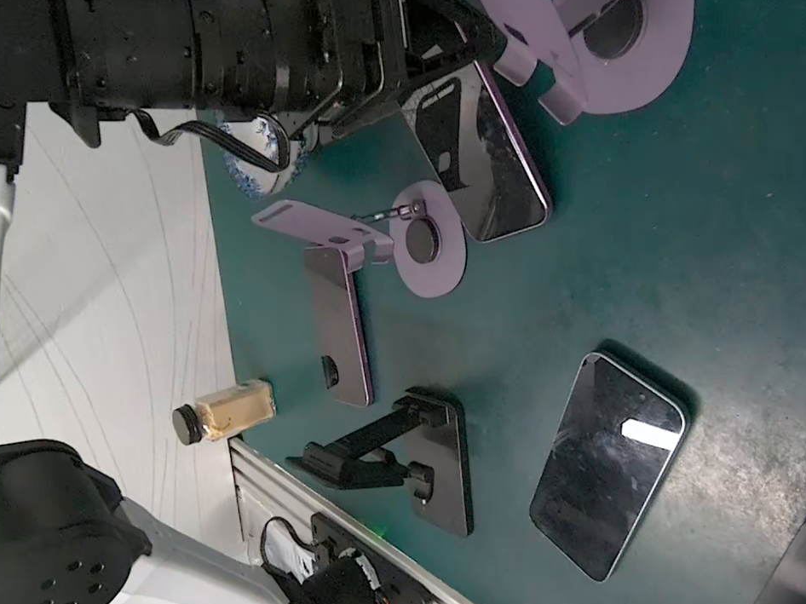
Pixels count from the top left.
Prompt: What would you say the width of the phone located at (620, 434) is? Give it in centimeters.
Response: About 7.0 centimeters

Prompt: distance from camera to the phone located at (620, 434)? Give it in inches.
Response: About 14.0 inches

